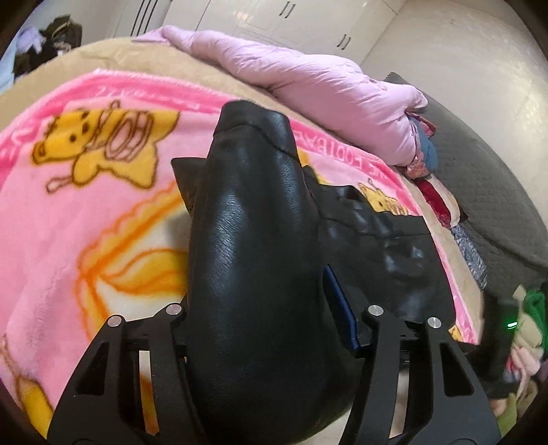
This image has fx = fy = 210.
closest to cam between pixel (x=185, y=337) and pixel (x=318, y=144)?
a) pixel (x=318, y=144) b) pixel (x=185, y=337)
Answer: b)
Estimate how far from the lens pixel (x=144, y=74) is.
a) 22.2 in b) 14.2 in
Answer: b)
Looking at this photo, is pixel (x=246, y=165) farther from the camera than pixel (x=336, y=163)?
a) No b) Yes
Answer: a)
